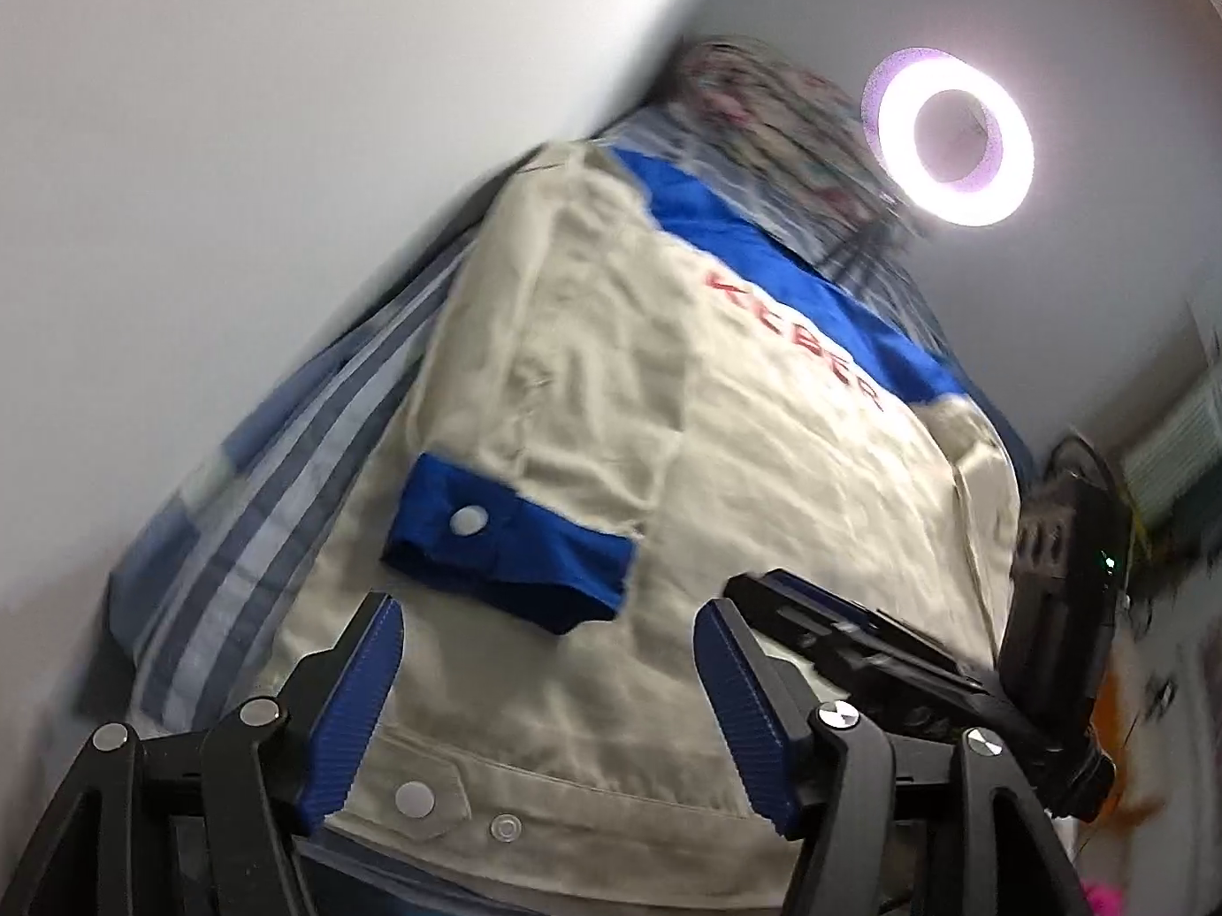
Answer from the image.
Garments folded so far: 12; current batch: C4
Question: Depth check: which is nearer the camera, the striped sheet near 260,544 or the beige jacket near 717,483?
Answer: the striped sheet

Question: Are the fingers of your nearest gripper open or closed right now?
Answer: They are open, with a wide gap between them.

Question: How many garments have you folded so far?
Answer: I have folded 12 garments so far.

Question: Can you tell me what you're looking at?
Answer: I see a beige jacket with blue trim and red lettering laid out on a blue-and-white striped cloth, with gripper fingers in front and a lamp above.

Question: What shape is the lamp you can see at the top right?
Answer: A round ring

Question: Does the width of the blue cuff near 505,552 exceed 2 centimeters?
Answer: yep

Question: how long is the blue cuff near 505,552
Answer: 10 centimeters

